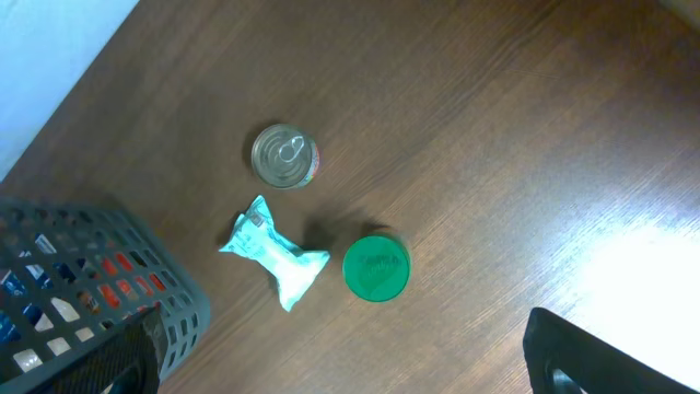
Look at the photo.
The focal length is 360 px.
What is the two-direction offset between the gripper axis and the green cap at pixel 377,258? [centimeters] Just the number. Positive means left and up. [-2.9, -12.8]
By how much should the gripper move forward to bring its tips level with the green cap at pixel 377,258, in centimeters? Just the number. 21.7
